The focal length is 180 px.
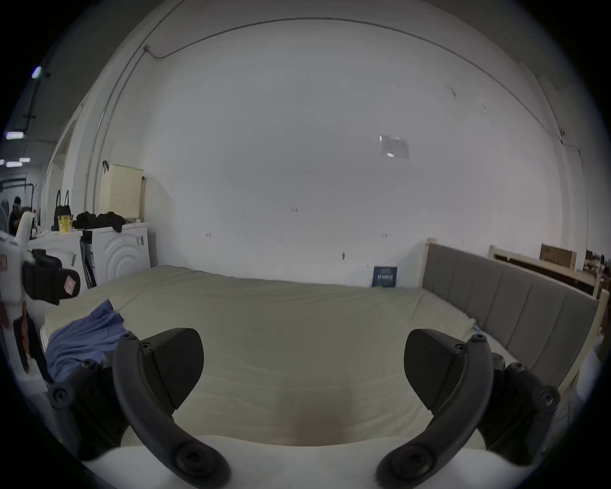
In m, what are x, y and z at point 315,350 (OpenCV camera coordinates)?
(0.030, 0.338, 0.513)

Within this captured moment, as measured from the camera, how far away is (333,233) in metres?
1.170

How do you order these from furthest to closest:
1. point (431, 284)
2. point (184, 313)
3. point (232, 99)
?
point (232, 99) → point (431, 284) → point (184, 313)

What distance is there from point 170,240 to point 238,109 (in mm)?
1208

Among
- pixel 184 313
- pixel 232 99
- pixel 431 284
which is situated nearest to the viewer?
pixel 184 313

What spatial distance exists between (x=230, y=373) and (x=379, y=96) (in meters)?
1.766

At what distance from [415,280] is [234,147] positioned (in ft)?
5.402

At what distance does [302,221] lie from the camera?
117.1 cm

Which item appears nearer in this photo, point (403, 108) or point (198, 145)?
point (403, 108)

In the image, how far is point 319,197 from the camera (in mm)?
1144

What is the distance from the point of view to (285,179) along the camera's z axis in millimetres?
1142

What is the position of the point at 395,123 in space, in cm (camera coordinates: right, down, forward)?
(65.8, -89.1, 102.2)

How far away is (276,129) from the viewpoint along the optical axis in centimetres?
109.4

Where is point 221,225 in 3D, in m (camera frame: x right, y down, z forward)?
(-0.610, -0.139, 1.213)

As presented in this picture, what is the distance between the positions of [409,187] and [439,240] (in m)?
0.459

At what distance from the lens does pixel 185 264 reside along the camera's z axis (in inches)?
50.37

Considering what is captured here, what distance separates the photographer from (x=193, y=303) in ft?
2.338

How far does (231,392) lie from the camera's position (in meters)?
0.319

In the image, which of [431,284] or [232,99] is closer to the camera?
[431,284]

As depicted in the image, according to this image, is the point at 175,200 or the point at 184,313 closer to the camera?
the point at 184,313

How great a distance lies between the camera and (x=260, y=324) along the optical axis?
0.639 m

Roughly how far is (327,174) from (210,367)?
1162 millimetres

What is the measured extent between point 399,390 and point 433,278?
0.829 metres
